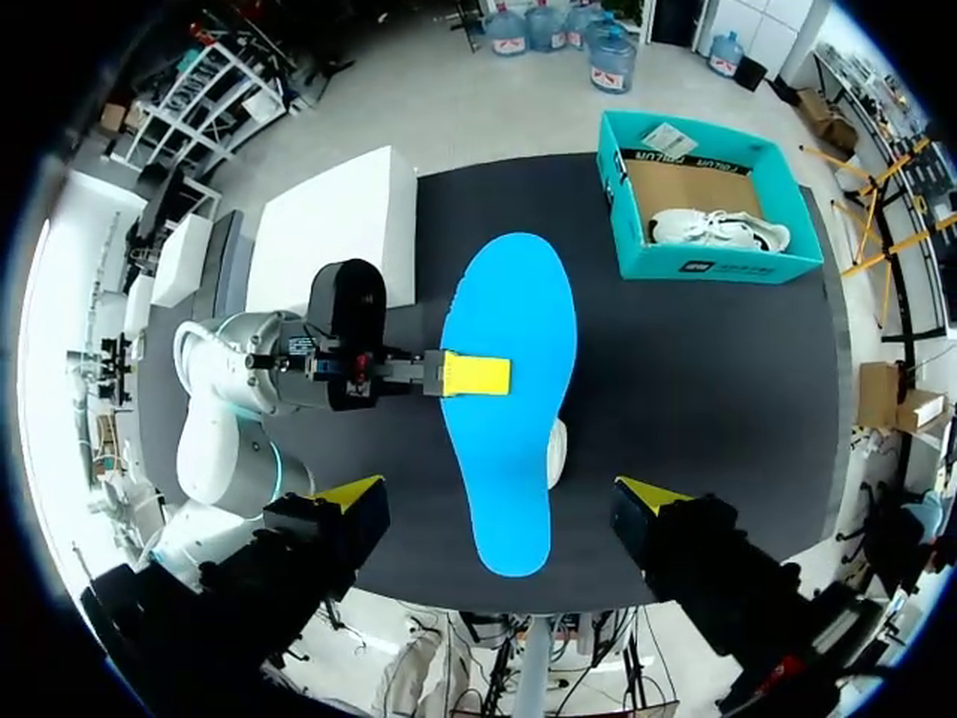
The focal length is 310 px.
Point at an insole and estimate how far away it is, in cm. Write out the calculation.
Pixel: (513, 307)
Edges: (441, 405), (561, 405)
Apparent size = 561 − 441 = 120 px
True size ≈ 7.7 cm
Distance = focal length × true size ÷ apparent size = 310 × 7.7 ÷ 120 = 19.9 cm
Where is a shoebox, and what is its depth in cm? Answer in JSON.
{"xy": [660, 160], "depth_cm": 50.8}
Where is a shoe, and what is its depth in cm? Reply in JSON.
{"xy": [719, 228], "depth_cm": 41.1}
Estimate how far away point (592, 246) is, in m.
0.539
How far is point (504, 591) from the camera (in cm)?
53.7
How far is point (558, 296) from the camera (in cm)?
19.6
